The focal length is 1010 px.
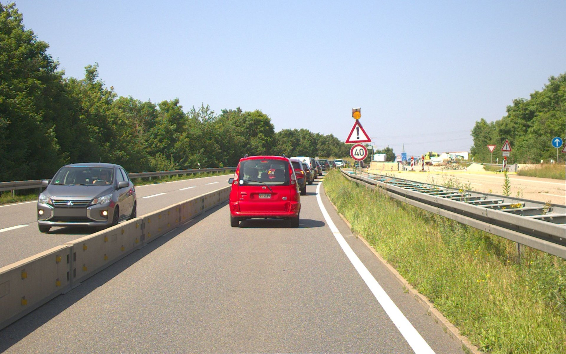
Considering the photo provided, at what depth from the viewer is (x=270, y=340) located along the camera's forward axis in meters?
8.65

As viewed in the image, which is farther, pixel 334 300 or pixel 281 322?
pixel 334 300

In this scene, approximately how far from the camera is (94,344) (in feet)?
27.7

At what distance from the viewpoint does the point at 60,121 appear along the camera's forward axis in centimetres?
5132

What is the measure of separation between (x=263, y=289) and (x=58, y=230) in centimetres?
1090

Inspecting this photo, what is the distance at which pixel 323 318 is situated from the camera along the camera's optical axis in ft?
32.7

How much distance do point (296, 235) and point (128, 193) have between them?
4.14m

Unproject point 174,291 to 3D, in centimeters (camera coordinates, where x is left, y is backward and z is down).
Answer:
(126, -1197, 138)

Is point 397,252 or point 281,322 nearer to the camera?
point 281,322

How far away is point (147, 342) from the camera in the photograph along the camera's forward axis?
8.61 meters

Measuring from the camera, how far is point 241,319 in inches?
390

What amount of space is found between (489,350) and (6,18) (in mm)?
42827

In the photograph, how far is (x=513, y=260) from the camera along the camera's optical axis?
12425mm

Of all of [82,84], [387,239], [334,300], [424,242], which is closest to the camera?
[334,300]

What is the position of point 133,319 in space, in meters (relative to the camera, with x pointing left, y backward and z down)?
(1.42, -9.69, 1.39)

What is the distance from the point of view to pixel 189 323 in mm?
9614

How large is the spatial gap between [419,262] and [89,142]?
49.0 m

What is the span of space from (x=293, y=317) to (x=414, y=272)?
327cm

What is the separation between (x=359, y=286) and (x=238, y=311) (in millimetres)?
2522

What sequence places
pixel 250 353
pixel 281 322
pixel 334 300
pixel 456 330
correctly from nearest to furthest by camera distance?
pixel 250 353, pixel 456 330, pixel 281 322, pixel 334 300

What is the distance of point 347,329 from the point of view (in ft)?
30.7

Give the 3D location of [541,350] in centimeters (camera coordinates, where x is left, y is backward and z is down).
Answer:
(-180, -700, 121)

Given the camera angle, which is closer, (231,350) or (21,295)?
(231,350)
